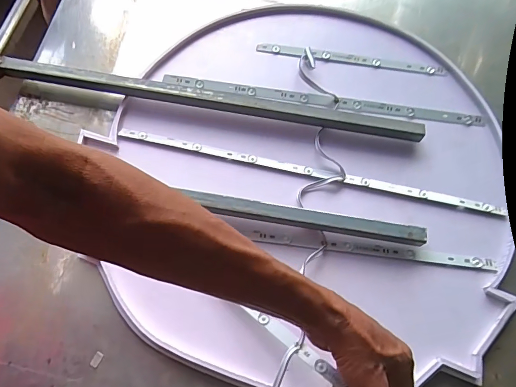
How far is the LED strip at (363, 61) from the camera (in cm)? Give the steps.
Endpoints: (255, 48), (445, 71)
Real span ≈ 29.3 cm
Apparent span = √((445 − 255)² + (71 − 48)²) = 191 px
Focal length ≈ 380 px
Distance from the camera = focal length × real span ÷ apparent span = 380 × 29.3 ÷ 191 = 58.3 cm
